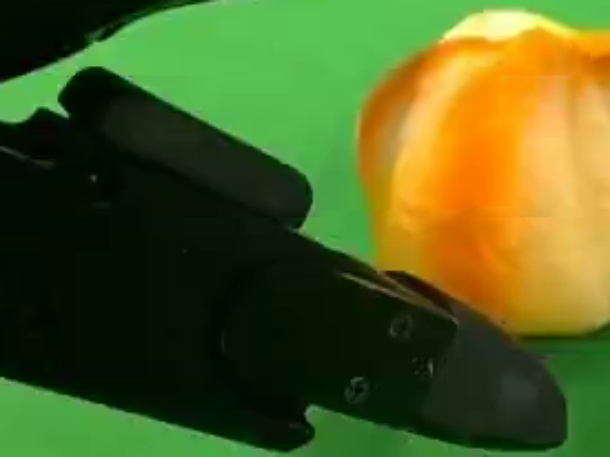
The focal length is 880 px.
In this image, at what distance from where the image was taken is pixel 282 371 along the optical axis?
3.99 inches

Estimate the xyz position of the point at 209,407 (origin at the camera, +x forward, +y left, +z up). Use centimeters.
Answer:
(9.9, 1.0, -1.9)

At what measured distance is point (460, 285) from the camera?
166 millimetres

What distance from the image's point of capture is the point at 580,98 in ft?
0.520

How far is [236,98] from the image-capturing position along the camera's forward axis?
299 millimetres

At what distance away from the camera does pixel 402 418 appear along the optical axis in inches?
4.26

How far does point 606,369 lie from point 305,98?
5.73 inches

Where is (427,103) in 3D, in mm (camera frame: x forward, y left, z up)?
(169, -24, 25)

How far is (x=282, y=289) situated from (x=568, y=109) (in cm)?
8.3

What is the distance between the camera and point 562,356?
177 millimetres

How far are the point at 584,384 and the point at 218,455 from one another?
0.258ft

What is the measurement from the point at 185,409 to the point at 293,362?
0.012 m

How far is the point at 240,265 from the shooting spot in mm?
98

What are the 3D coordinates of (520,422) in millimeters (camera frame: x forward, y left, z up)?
(114, -28, -26)

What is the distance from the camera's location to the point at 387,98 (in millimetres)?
181

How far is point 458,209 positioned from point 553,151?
2.1cm

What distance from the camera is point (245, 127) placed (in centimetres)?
28.5
